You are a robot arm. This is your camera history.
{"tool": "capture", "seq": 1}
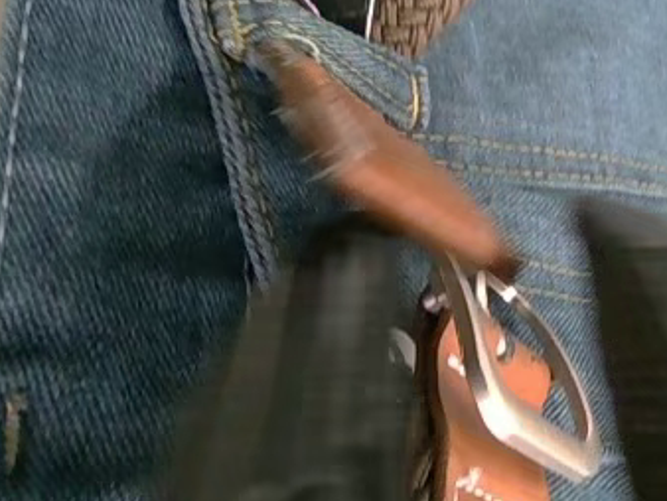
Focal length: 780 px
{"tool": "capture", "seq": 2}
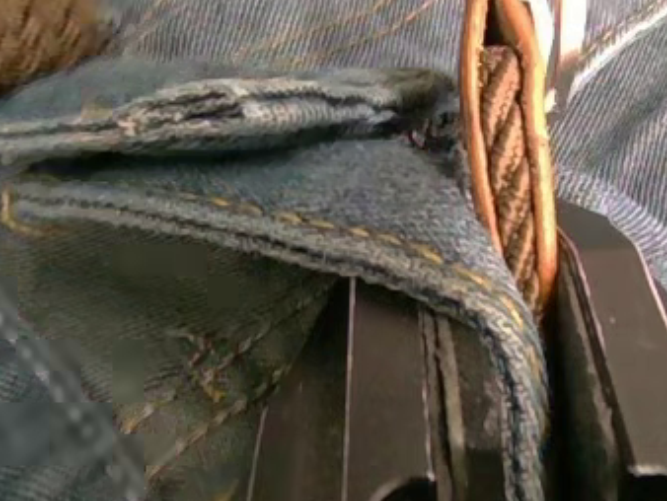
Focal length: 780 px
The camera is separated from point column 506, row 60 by 2.9 in.
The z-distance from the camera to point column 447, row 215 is 2.8 in.
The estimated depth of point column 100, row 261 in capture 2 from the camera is 4.7 in.
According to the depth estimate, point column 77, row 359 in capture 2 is 4.6 in from the camera.
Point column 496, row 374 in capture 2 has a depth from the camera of 2.6 in.
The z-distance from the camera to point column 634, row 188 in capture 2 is 4.9 in.
